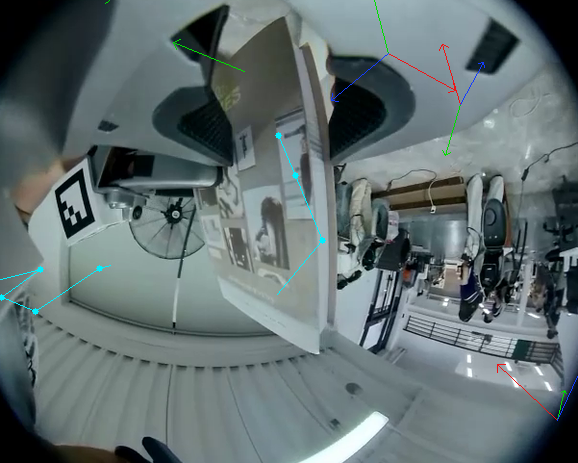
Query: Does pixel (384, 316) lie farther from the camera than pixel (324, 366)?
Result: yes
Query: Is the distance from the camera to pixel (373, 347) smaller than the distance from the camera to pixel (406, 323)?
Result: yes
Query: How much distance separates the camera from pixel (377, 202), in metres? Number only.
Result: 1.97
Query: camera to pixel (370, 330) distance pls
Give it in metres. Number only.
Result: 3.93
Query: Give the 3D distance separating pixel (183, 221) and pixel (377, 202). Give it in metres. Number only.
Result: 2.46
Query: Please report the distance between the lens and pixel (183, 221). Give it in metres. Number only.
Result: 1.11
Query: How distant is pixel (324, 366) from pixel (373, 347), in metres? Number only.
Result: 4.23
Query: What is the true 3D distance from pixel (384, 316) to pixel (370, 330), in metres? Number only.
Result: 1.01
